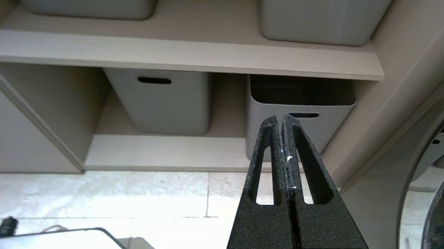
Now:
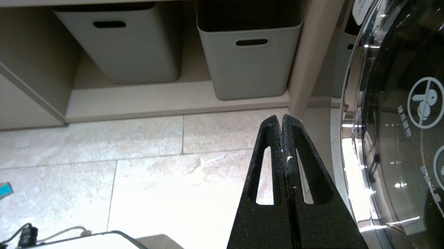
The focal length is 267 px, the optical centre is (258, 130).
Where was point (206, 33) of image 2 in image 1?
[259, 104]
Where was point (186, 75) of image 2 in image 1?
[215, 130]
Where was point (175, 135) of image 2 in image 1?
[199, 193]
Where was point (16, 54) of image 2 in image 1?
[51, 101]
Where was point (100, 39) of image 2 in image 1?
[140, 92]
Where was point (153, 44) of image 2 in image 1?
[193, 101]
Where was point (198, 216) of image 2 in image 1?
out of view
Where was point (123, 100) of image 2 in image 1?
[147, 150]
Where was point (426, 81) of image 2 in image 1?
out of view
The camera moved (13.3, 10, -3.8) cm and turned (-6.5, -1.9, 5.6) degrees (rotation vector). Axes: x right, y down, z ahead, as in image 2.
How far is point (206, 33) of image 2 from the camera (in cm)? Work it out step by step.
In image 1: (259, 104)
Lens distortion: small
With the camera's turn undone = (259, 104) rotated by (6.5, 1.9, -5.6) degrees = (264, 73)
Parallax in x = 264 - 206 = 58 px
Pixels from centre = 264 - 258 = 6 px
Depth = (focal length · move right - pixels from centre · move ahead) / parallax = (267 · 13.3 - 6 · (-3.8)) / 58 = (3551.1 - (-22.8)) / 58 = 3573.9 / 58 = 61.6 cm
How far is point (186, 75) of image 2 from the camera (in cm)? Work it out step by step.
In image 1: (215, 130)
Lens distortion: small
With the camera's turn undone = (215, 130) rotated by (6.5, 1.9, -5.6) degrees = (223, 103)
Parallax in x = 223 - 186 = 37 px
Pixels from centre = 223 - 258 = -35 px
Depth = (focal length · move right - pixels from centre · move ahead) / parallax = (267 · 13.3 - (-35) · (-3.8)) / 37 = (3551.1 - 133) / 37 = 3418.1 / 37 = 92.4 cm
